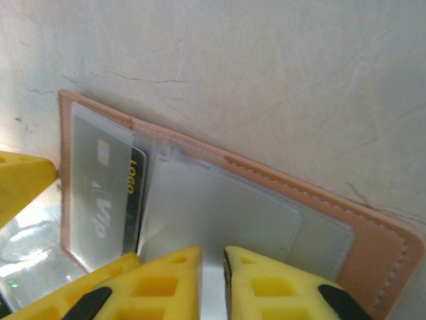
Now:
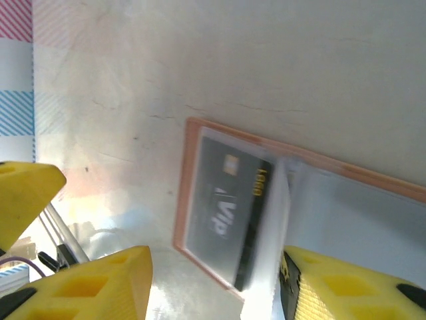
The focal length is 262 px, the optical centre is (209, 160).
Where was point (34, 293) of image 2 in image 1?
on the gripper
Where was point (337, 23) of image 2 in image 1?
out of view
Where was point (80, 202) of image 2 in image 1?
out of view
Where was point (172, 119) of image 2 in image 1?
[49, 94]
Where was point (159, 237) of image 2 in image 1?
[47, 238]
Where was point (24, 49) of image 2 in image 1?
out of view
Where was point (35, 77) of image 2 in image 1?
out of view
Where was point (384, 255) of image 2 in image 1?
hidden
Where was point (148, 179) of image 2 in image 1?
hidden
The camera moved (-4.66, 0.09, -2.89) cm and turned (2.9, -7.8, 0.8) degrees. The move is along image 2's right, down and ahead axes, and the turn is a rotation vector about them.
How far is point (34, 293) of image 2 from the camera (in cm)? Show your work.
Same point in image 1: it moves with the camera, so can't triangulate
Depth by eye ≈ 6.2 cm
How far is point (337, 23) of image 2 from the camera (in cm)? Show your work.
Same point in image 1: out of view, so can't triangulate
Depth by eye ≈ 11.3 cm
